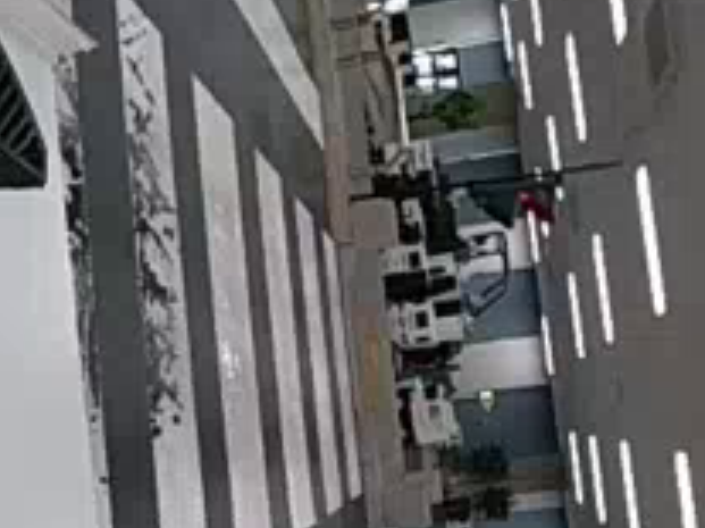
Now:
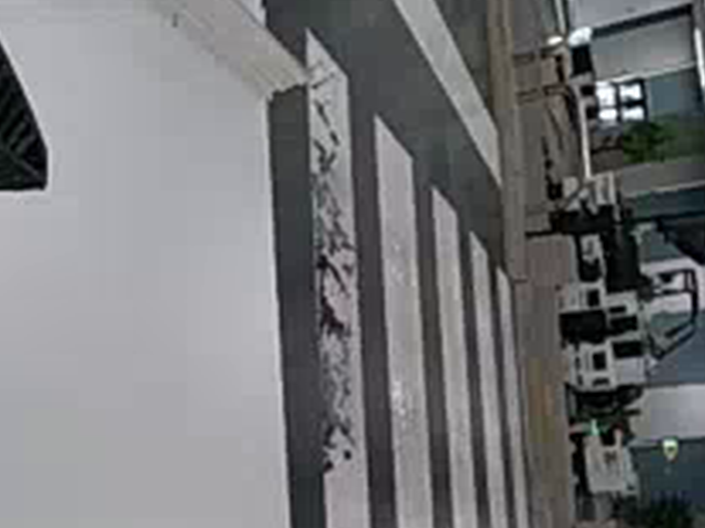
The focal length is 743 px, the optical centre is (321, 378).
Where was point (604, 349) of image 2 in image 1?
[426, 308]
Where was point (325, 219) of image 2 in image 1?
[143, 182]
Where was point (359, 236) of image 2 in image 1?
[180, 199]
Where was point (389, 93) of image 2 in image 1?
[207, 52]
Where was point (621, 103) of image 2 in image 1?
[437, 72]
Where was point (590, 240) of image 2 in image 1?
[410, 204]
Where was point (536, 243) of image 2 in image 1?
[359, 206]
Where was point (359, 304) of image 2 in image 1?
[182, 269]
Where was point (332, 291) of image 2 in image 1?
[153, 256]
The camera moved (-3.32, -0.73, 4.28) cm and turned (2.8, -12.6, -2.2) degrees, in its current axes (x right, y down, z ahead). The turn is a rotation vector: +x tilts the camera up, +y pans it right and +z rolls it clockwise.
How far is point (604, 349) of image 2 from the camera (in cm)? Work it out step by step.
Same point in image 1: (426, 308)
Lens distortion: small
Without the rotation = (426, 308) rotated by (-2.8, 12.6, 2.2) degrees = (602, 349)
Disparity in x = 602 - 604 = -2 px, too small to triangulate
Estimated depth ~ 885.4 cm
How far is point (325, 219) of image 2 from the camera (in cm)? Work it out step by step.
Same point in image 1: (143, 182)
Lens distortion: small
Without the rotation = (143, 182) rotated by (-2.8, 12.6, 2.2) degrees = (317, 222)
Disparity in x = 317 - 325 = -8 px, too small to triangulate
Estimated depth ~ 275.0 cm
